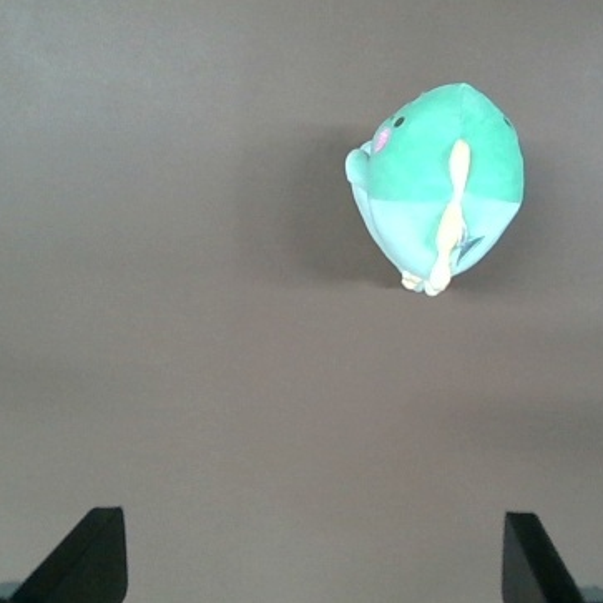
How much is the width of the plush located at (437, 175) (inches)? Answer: Approximately 4.6 in
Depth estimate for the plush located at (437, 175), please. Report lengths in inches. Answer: Approximately 15.4 in
